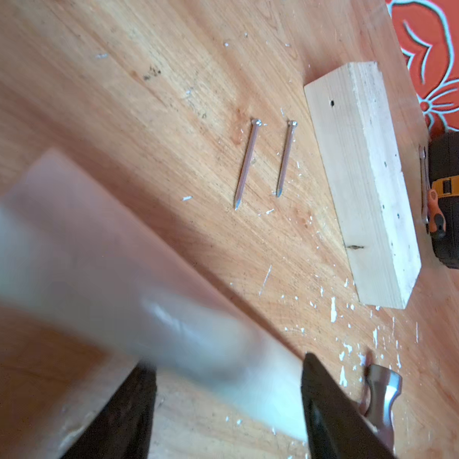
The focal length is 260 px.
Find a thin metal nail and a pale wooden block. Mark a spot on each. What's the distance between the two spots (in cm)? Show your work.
Thin metal nail: pixel (292, 123), depth ~ 19.8 cm
Pale wooden block: pixel (348, 99), depth ~ 20.2 cm
Difference in the image plane ~ 4.9 cm
Depth difference = 20.2 - 19.8 = 0.4 cm
Straight-line distance = sqrt(difference in the image plane**2 + depth difference**2) = sqrt(4.9**2 + 0.4**2) = 4.9 cm
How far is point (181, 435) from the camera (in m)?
0.120
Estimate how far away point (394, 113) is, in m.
0.400
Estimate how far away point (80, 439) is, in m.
0.061
